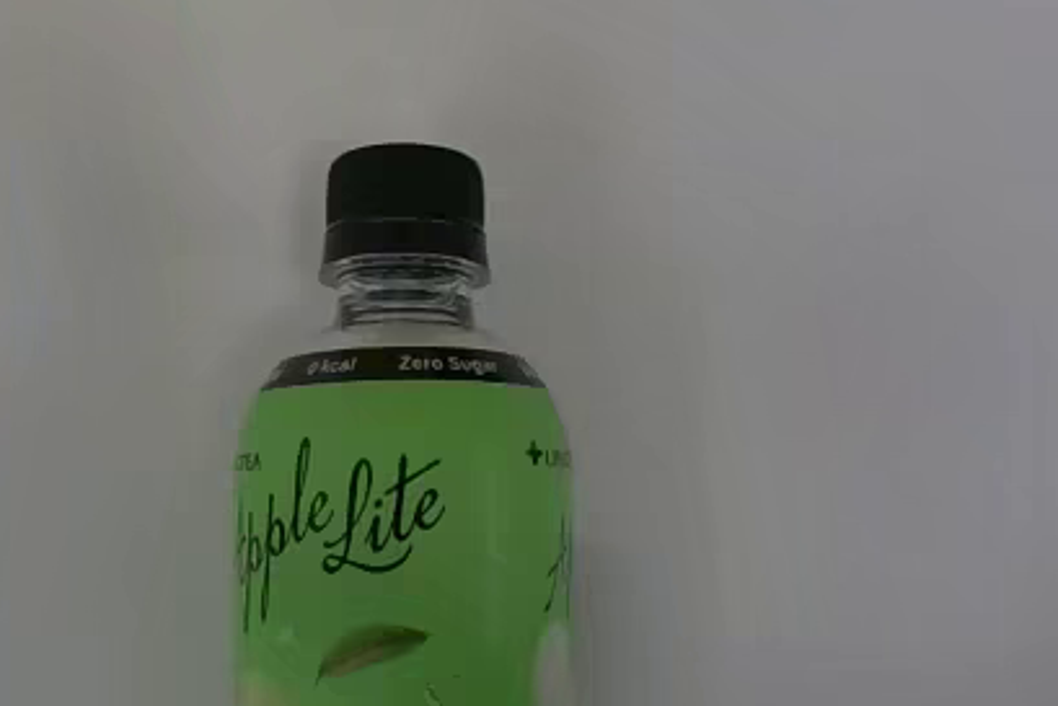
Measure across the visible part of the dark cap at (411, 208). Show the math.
True span ≈ 2.9 cm
Opposite edges: (327, 208), (482, 208)
Span in the image = 482 - 327 = 155 px
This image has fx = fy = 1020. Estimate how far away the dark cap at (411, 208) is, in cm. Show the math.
Distance = focal length * true span / span in the image = 1020 * 2.9 / 155 = 19.1 cm
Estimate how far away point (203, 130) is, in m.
0.22
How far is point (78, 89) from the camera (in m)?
0.22
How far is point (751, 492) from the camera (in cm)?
22.9
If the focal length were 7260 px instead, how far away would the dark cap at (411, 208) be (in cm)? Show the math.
Distance = focal length * true span / span in the image = 7260 * 2.9 / 155 = 135.8 cm
